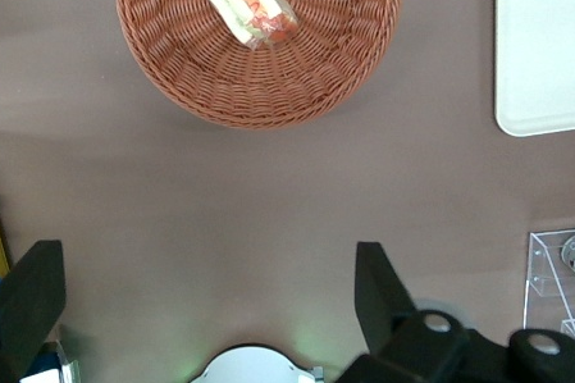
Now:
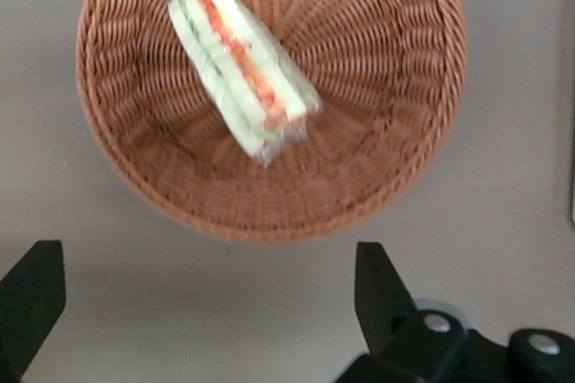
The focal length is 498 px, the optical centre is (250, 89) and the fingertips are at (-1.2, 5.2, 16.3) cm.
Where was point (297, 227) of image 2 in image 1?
[280, 115]
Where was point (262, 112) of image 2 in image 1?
[251, 14]
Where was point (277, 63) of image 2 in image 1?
out of view
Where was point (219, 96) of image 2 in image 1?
[220, 6]
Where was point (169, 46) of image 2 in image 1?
out of view
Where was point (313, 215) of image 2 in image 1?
[292, 107]
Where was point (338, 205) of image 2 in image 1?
[311, 99]
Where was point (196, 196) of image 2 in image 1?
[204, 94]
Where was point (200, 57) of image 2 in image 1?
out of view
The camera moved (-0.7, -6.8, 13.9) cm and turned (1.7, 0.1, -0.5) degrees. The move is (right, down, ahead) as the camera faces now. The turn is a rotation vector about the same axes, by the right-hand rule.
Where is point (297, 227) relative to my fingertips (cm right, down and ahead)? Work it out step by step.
Match in image 1: (280, 115)
Lens distortion: small
Without the rotation = (280, 115) rotated by (-1.7, -0.1, 0.5) degrees = (279, 130)
Parallax in y = 130 - 227 = -97 px
Pixels from centre = 130 - 89 = 41 px
Depth = (focal length * move down - pixels from centre * move ahead) / parallax = (498 * (-6.8) - 41 * 13.9) / (-97) = (-3386.4 - 569.9) / (-97) = -3956.3 / (-97) = 40.8 cm
Right of the camera = (x - centre x) * depth / focal length = (297 - 250) * 40.8 / 498 = 3.9 cm
Down from the camera = (y - centre y) * depth / focal length = (227 - 89) * 40.8 / 498 = 11.3 cm
Offset = (right, down, depth) - fingertips = (3.9, 11.3, 40.8) - (-1.2, 5.2, 16.3) = (5.1, 6.1, 24.5) cm
Between the fingers? no
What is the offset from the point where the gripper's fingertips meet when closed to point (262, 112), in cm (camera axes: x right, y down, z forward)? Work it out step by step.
Match in image 1: (251, 14)
Lens distortion: small
Without the rotation = (251, 14) rotated by (-1.7, -0.1, 0.5) degrees = (251, 29)
Parallax in y = 29 - 112 = -83 px
Pixels from centre = 29 - 89 = -60 px
Depth = (focal length * move down - pixels from centre * move ahead) / parallax = (498 * (-6.8) - (-60) * 13.9) / (-83) = (-3386.4 - (-834)) / (-83) = -2552.4 / (-83) = 30.8 cm
Right of the camera = (x - centre x) * depth / focal length = (262 - 250) * 30.8 / 498 = 0.7 cm
Down from the camera = (y - centre y) * depth / focal length = (112 - 89) * 30.8 / 498 = 1.4 cm
Offset = (right, down, depth) - fingertips = (0.7, 1.4, 30.8) - (-1.2, 5.2, 16.3) = (1.9, -3.8, 14.5) cm
Between the fingers? no
